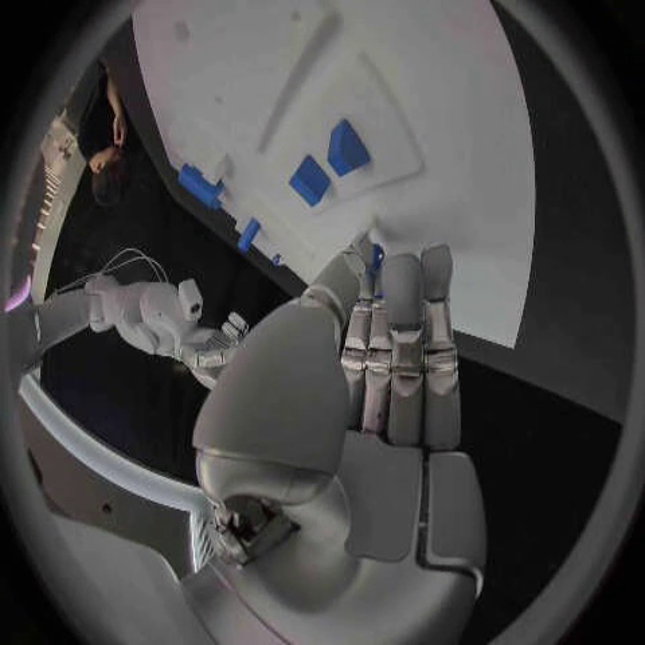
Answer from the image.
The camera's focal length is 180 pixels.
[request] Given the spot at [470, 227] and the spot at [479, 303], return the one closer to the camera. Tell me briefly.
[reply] The closer one is the spot at [470, 227].
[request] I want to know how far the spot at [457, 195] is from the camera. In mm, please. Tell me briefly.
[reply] Maybe 70 mm.
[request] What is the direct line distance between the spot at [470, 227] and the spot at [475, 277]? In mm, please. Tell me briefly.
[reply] approx 41 mm
